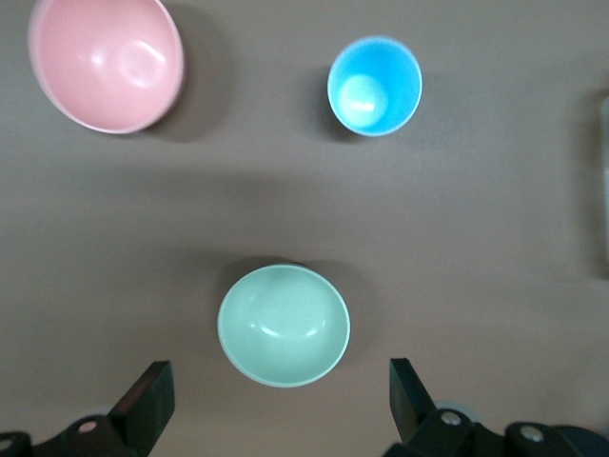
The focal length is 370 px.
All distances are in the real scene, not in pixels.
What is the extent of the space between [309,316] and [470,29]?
33.8 cm

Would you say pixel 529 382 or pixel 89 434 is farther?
pixel 529 382

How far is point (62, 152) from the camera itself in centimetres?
39.8

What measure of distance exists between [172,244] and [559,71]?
441 millimetres

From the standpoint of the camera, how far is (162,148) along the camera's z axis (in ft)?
1.29

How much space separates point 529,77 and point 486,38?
5.9 centimetres

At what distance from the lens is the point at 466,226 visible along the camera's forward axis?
0.40 metres

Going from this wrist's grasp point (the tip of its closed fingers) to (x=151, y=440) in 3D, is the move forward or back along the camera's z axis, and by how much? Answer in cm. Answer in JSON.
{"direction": "back", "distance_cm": 3.5}

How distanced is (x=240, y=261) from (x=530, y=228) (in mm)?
320

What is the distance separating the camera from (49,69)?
33.5 centimetres

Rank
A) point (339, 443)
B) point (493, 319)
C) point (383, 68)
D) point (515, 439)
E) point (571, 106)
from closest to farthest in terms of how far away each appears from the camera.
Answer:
1. point (515, 439)
2. point (383, 68)
3. point (571, 106)
4. point (493, 319)
5. point (339, 443)

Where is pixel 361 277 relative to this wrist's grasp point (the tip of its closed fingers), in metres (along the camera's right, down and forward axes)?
(0.072, -0.006, 0.251)

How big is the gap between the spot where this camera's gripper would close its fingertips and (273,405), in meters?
0.33

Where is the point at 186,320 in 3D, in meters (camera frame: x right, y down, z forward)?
(-0.141, 0.106, 0.432)

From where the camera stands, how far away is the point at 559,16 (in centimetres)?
35.4

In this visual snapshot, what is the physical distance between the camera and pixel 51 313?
437 millimetres

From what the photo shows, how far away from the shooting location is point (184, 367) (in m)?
0.45

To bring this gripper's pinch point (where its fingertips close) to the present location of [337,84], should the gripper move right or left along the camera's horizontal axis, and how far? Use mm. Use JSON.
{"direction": "right", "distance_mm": 40}

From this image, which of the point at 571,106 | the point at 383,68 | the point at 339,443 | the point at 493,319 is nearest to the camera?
the point at 383,68

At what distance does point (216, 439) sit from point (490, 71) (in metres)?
0.53

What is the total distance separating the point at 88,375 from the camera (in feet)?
1.48

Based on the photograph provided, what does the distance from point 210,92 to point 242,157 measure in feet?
0.24

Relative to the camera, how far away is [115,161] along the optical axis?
15.67 inches

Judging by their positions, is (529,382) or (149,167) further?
(529,382)

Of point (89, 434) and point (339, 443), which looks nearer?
point (89, 434)

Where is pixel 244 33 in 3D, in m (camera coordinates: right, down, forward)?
(-0.063, -0.197, 0.368)

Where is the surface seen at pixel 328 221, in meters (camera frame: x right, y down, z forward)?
(0.024, -0.009, 0.403)
